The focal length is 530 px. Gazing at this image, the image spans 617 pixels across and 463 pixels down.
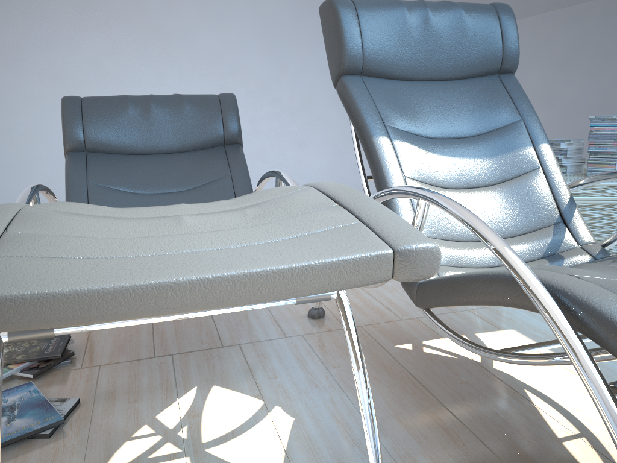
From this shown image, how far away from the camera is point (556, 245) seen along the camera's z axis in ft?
5.54

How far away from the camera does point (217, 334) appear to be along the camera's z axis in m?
2.14

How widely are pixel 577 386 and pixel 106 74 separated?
3510 mm

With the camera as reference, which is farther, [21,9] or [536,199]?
[21,9]

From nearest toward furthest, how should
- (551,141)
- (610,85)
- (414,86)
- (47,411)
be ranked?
1. (47,411)
2. (414,86)
3. (551,141)
4. (610,85)

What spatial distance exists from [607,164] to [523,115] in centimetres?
92

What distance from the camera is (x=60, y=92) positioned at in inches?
147

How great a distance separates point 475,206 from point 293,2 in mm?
2962

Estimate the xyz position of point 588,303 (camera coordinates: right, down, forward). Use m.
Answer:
(0.46, 0.12, 0.89)

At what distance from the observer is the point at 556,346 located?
4.04 ft

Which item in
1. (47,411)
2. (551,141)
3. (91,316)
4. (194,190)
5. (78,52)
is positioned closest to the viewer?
(91,316)

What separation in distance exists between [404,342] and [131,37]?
9.88 feet

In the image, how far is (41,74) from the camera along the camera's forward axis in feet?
12.1

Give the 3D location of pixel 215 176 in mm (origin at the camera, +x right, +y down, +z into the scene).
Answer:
(-370, -217, 2125)

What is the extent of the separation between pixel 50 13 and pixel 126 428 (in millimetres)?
3189

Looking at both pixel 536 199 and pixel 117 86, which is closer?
pixel 536 199

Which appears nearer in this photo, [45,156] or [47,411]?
[47,411]

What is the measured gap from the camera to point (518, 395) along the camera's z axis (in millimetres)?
1626

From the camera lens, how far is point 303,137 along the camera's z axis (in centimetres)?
432

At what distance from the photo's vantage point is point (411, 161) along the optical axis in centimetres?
171

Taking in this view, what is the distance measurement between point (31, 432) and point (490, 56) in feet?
6.36

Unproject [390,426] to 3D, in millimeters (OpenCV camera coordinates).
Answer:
(227, 542, 1486)

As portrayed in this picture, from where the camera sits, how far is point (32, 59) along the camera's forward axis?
144 inches
